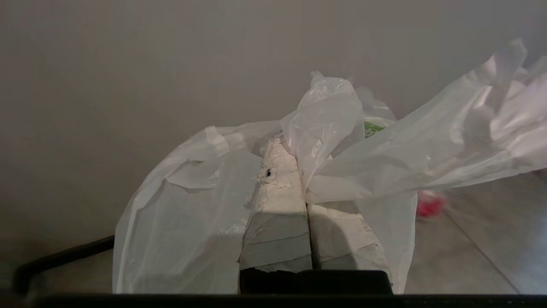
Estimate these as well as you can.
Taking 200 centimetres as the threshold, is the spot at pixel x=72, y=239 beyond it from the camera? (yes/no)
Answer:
No.
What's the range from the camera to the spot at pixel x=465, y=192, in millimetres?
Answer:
870
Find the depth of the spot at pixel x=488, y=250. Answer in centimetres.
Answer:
74.2
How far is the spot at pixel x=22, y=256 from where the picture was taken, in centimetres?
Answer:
74.7
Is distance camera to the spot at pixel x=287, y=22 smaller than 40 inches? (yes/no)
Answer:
Yes.
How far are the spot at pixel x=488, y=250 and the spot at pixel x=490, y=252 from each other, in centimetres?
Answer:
0.7
